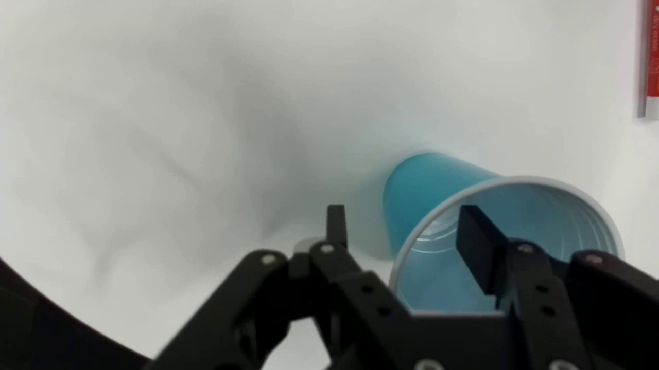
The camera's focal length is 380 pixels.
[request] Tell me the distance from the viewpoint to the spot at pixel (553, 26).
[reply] 23.5 cm.
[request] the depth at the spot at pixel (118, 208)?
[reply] 25.7 cm.
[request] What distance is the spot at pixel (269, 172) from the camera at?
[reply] 25.5 cm.
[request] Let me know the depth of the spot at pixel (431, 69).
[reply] 23.9 cm.
